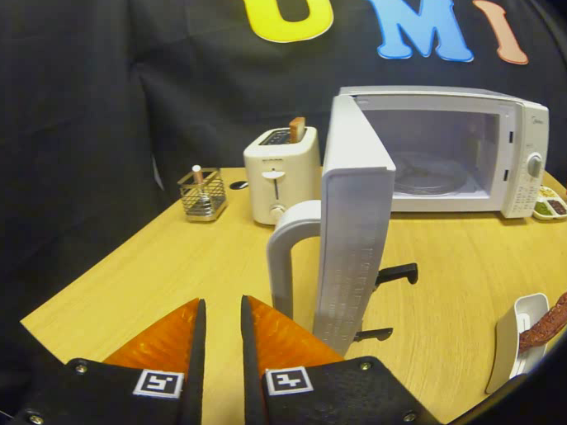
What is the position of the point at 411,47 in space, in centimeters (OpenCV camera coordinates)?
(43.0, -54.3, 60.2)

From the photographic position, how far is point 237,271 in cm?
42.0

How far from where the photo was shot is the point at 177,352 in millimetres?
86

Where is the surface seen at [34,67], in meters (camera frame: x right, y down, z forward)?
(-0.667, -0.469, 0.395)

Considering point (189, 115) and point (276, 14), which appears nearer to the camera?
point (276, 14)

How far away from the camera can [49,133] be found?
0.512m

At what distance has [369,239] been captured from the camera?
0.123m

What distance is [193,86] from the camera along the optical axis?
0.790 m

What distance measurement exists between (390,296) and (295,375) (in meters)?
0.297

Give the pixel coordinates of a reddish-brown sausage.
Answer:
(554,318)

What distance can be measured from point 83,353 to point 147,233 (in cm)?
35.1

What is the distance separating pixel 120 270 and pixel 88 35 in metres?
0.862

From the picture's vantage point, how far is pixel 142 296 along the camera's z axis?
357mm

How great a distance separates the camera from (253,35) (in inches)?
26.56

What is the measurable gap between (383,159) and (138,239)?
0.545m

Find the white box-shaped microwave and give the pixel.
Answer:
[451, 151]

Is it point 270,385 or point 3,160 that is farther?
point 3,160

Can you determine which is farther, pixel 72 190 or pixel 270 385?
pixel 72 190

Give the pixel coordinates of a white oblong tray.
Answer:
(505,346)

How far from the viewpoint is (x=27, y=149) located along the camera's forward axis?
45.9 centimetres

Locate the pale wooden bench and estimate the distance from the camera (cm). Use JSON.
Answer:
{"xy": [200, 275], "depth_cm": 41.3}
